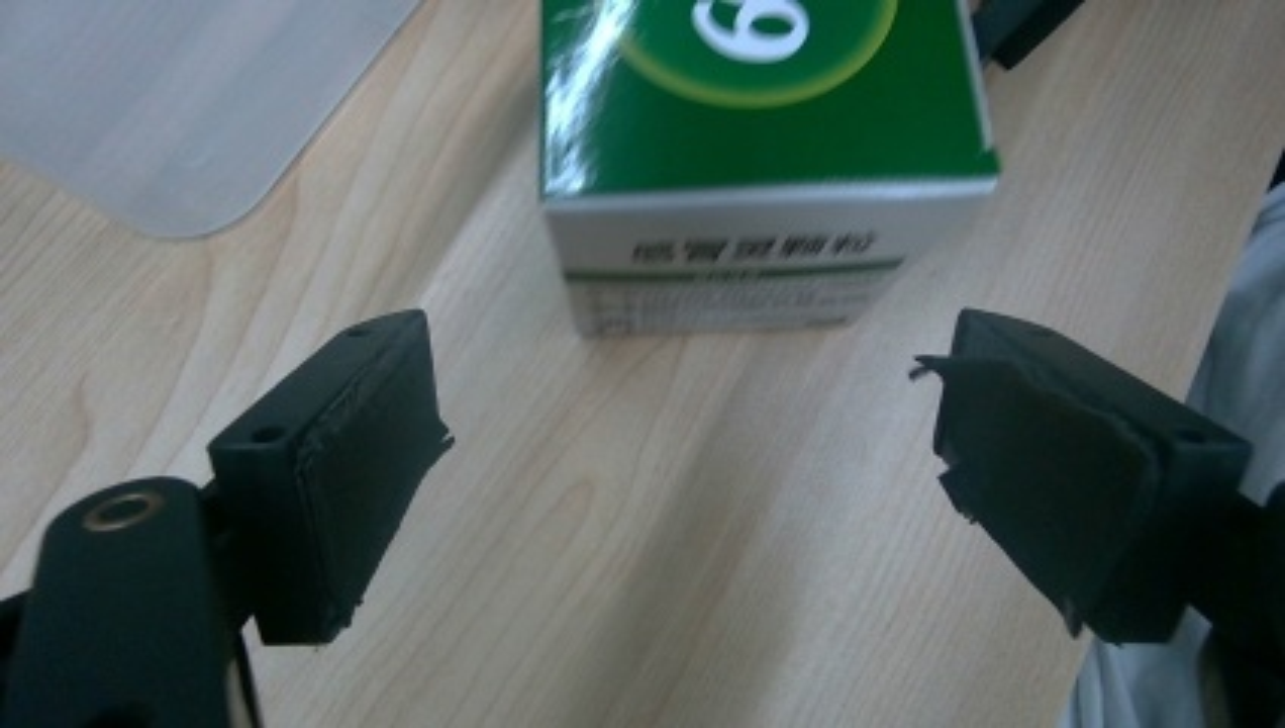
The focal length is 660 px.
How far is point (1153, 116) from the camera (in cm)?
19.4
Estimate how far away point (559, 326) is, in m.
0.179
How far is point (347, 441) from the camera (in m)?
0.076
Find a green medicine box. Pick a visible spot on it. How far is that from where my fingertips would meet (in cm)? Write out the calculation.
Where the fingertips would meet: at (671, 336), depth ≈ 10.8 cm
Green medicine box: at (768, 156), depth ≈ 10.8 cm
Ahead = object depth - fingertip depth = 10.8 - 10.8 = 0.0 cm
Right of the fingertips ≈ 1.6 cm
Down from the fingertips ≈ -3.0 cm
Total distance = √(ahead² + right² + down²) = √(0.0² + 1.6² + (-3.0)²) = 3.4 cm
